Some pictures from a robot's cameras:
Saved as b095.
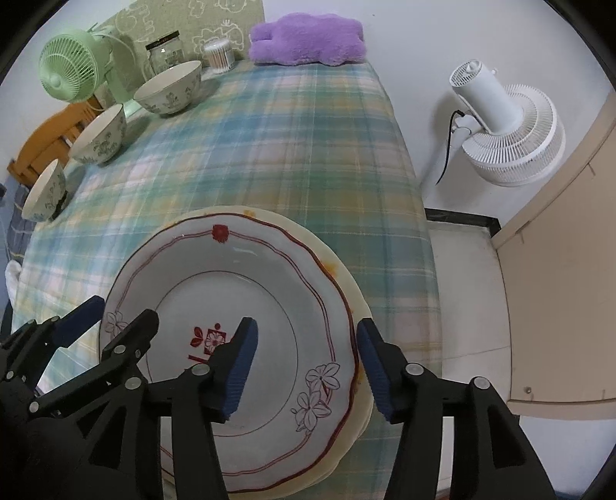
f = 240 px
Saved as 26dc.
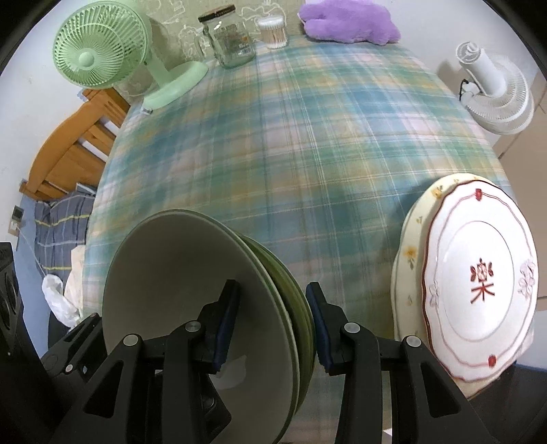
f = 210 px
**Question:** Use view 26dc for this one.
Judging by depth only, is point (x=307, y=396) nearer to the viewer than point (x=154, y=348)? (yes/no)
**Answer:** No

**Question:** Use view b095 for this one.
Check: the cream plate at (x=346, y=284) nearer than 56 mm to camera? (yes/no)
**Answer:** No

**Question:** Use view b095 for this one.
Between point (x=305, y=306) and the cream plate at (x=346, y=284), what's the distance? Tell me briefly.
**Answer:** About 23 mm apart.

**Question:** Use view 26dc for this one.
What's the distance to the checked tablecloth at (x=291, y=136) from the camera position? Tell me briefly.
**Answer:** About 231 mm.

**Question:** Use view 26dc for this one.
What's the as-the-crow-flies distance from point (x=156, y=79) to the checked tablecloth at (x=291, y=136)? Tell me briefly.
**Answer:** The distance is about 366 mm.

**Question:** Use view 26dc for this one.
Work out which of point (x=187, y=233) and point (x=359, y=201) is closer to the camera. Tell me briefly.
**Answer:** Point (x=187, y=233), by the look of it.

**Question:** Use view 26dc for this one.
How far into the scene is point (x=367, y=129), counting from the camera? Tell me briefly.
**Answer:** Close to 213 mm.

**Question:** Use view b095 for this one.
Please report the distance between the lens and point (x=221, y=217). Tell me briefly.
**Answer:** 144 mm or so.

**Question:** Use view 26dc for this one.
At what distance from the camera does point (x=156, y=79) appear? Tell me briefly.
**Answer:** The depth is 316 mm.

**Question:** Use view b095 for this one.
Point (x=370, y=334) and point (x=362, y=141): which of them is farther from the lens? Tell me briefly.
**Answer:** Farther: point (x=362, y=141)

